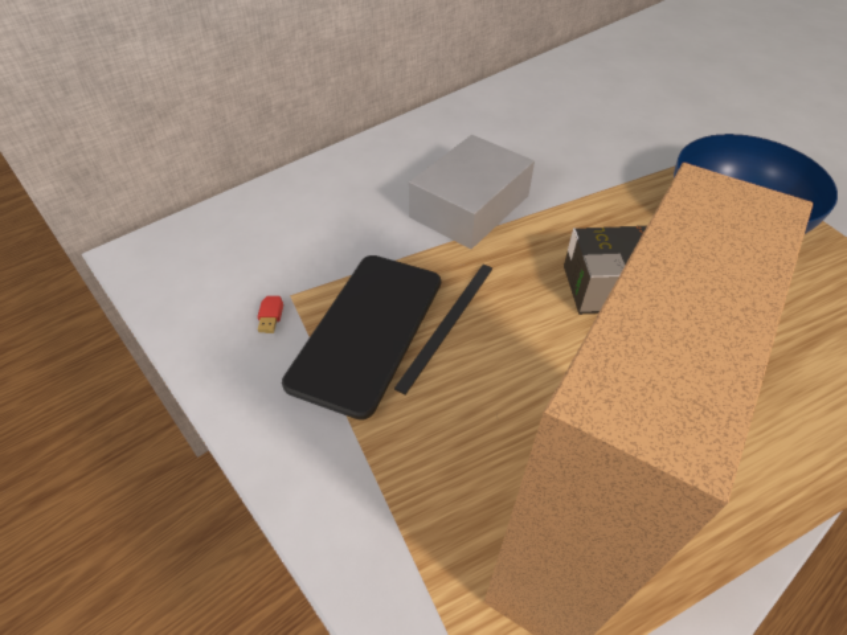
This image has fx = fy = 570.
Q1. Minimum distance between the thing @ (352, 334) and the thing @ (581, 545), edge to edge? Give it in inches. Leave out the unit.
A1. 4.7

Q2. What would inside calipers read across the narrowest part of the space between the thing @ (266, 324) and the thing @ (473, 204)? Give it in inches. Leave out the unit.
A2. 5.6

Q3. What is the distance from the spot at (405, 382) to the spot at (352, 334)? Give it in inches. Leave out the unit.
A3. 2.2

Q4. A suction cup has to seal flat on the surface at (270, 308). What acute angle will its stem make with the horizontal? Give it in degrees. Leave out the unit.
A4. 88

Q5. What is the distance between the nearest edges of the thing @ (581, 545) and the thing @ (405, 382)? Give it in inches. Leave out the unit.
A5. 4.3

